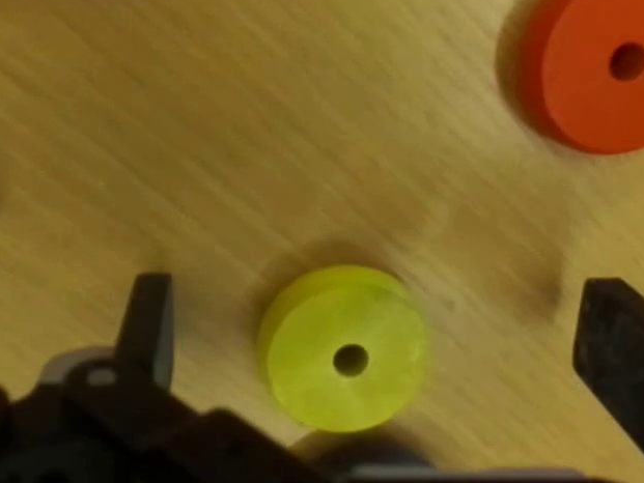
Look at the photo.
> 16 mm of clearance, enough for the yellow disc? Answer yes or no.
No.
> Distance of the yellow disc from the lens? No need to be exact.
About 158 mm.
